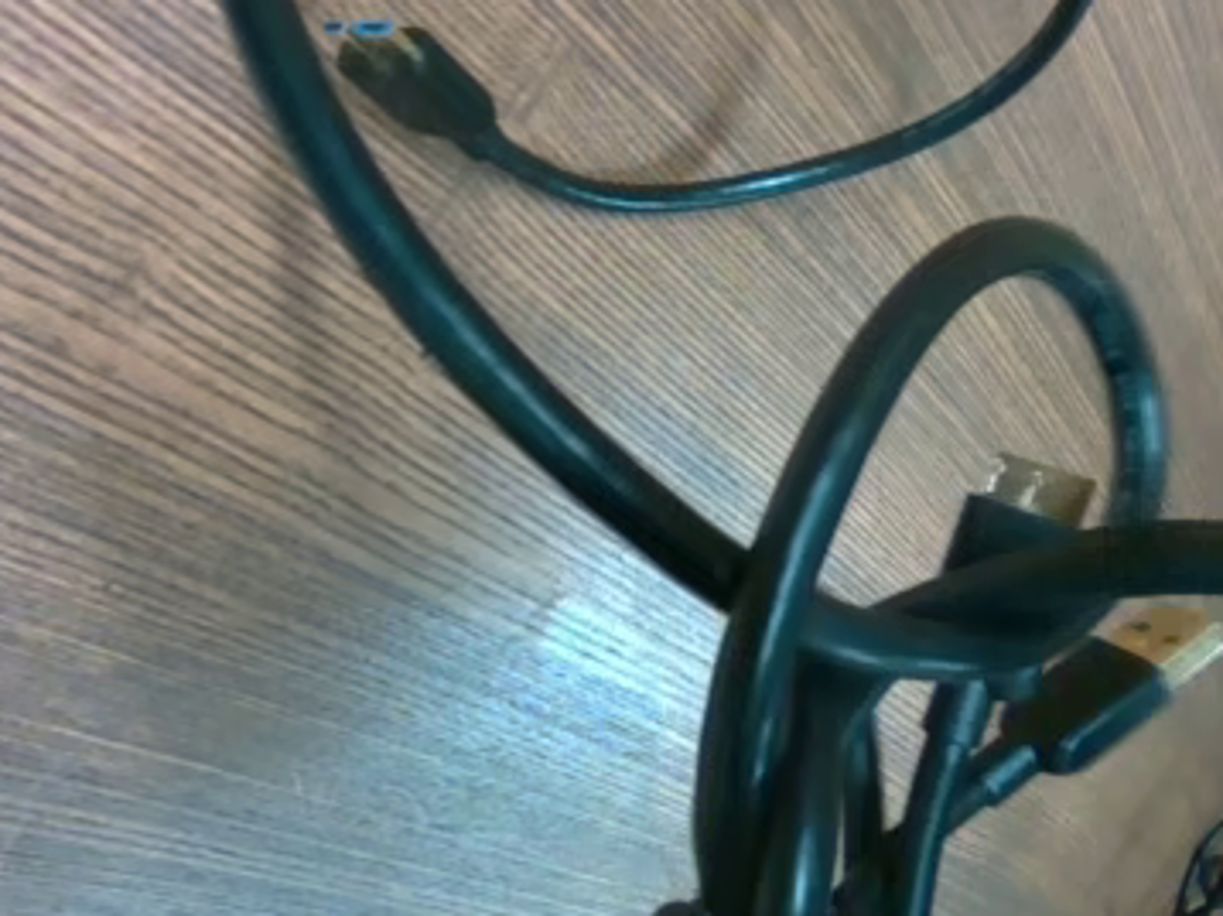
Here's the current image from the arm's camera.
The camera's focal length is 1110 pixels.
the plug @ (x=408, y=73) depth value - 17.9 cm
